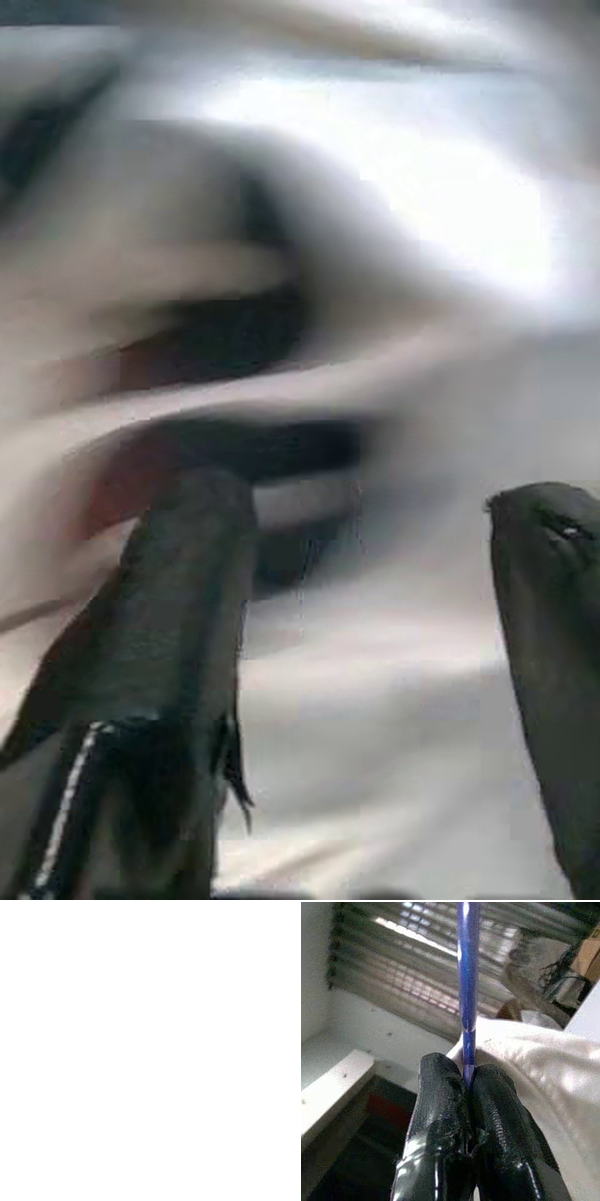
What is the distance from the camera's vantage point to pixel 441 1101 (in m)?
0.066

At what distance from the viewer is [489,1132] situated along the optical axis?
63 mm

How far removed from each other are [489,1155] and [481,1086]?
2.1cm

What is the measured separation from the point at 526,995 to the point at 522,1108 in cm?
119.5

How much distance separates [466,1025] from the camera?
8.4 cm

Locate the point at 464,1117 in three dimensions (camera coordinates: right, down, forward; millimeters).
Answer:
(3, 17, 64)

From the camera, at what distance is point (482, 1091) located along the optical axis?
74 millimetres

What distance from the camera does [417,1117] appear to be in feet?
0.213

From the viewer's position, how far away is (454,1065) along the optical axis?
86mm

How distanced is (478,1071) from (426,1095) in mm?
23

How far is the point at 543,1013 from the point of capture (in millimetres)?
1154

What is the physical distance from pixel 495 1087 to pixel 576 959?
1.342 m

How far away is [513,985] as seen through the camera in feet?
3.891

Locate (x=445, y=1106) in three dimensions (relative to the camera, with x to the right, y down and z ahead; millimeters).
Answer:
(-1, 14, 64)

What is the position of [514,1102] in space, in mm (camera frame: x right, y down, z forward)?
(17, 14, 69)

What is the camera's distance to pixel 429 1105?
6.6cm
